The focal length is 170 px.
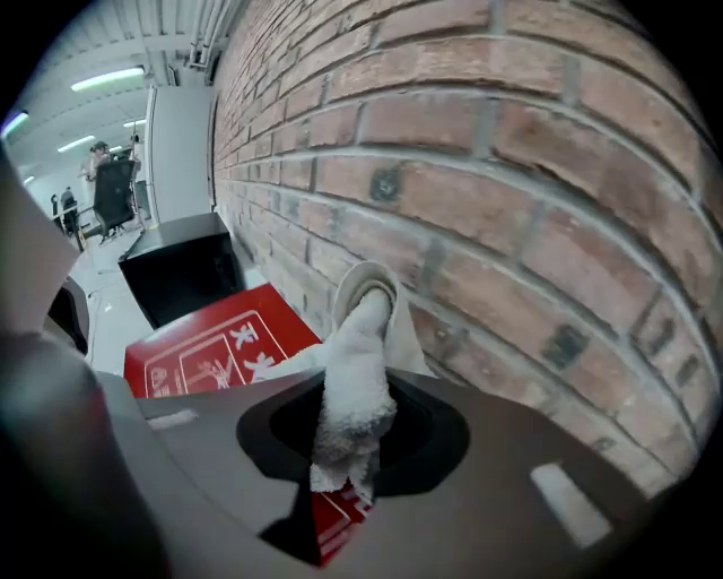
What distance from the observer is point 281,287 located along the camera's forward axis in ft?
1.412

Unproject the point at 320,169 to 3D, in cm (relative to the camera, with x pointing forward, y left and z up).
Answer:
(19.8, 5.1, 15.2)

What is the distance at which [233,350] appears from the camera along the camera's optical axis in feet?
0.398

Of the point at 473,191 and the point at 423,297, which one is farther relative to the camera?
the point at 423,297

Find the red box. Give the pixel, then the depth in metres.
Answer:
(216,346), 0.120 metres

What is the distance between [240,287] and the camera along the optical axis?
59.6cm

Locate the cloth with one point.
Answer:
(355, 385)

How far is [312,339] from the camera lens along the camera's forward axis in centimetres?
14.4

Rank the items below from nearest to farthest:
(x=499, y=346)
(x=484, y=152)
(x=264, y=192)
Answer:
1. (x=484, y=152)
2. (x=499, y=346)
3. (x=264, y=192)

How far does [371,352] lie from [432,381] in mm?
36

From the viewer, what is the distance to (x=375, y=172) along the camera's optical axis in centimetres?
14.8

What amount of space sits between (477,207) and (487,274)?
0.164 ft

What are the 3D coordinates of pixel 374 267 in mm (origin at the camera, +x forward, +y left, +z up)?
(122, -11, 12)

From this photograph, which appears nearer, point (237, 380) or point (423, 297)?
point (237, 380)

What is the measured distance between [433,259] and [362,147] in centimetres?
13.3

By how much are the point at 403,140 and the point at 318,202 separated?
5.57 inches

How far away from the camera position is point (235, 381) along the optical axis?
3.98 inches

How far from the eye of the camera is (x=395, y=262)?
0.168 metres

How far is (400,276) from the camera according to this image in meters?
0.169
